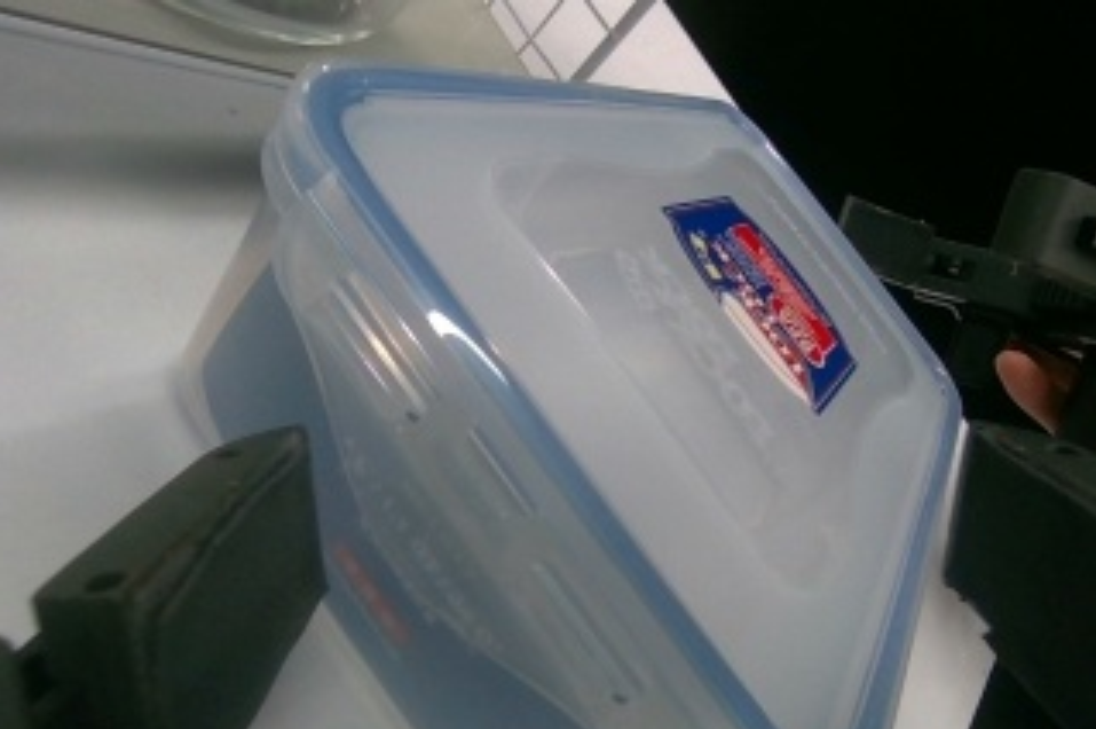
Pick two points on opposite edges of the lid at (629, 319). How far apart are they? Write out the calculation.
Real span ~ 12.0 cm
Endpoints: (450, 74), (899, 687)
Span in the image = sqrt((899 - 450)**2 + (687 - 74)**2) = 760 px
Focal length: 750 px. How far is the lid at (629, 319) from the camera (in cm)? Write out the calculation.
Distance from the camera = focal length * real span / span in the image = 750 * 12.0 / 760 = 11.8 cm
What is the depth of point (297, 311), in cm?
9.5
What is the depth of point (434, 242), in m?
0.097
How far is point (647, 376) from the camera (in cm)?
11.2
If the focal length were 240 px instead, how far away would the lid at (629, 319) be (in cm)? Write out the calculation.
Distance from the camera = focal length * real span / span in the image = 240 * 12.0 / 760 = 3.8 cm
